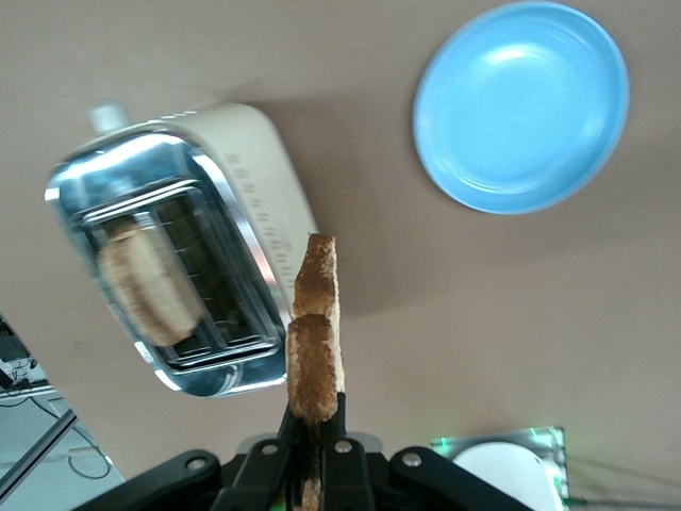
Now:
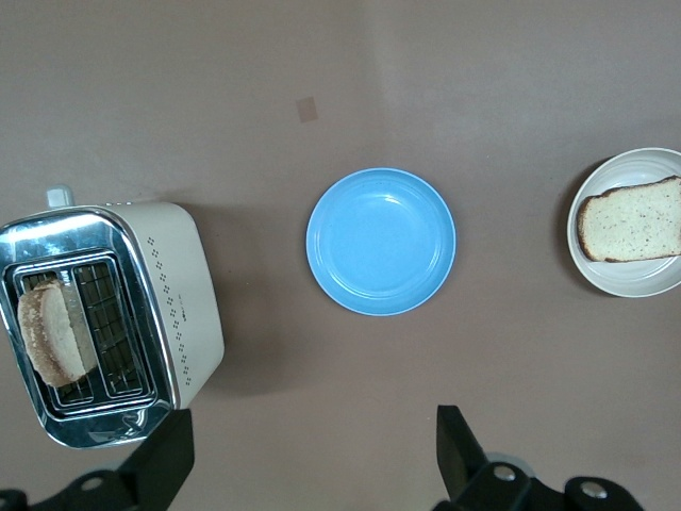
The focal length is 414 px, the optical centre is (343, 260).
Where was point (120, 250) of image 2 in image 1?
[199, 177]
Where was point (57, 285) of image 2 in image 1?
[139, 231]
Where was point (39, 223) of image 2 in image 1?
[99, 153]
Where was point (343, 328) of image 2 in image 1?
[465, 231]
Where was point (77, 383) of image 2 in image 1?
[188, 337]
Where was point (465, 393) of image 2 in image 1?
[619, 292]
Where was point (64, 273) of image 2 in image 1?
[143, 214]
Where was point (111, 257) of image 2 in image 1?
[191, 187]
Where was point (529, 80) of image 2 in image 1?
out of view
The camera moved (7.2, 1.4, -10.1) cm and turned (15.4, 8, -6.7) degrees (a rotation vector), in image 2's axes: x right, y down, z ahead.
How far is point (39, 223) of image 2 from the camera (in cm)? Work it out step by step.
Same point in image 1: (99, 153)
Lens distortion: small
Without the rotation = (99, 153) rotated by (-15.4, -8, 6.7) degrees = (36, 230)
Shift in y = 230 - 223 = 7 px, too small to triangulate
Depth: about 39.4 cm
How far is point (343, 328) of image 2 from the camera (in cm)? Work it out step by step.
Same point in image 1: (465, 231)
Lens distortion: small
Without the rotation = (465, 231) rotated by (-15.4, -8, 6.7) degrees = (402, 354)
Shift in x = 402 - 343 = 59 px
Pixels from centre = 402 - 343 = 59 px
Depth = (focal length * move right - pixels from centre * move ahead) / shift = (414 * 7.2 - 59 * (-10.1)) / 59 = (2980.8 - (-595.9)) / 59 = 3576.7 / 59 = 60.6 cm
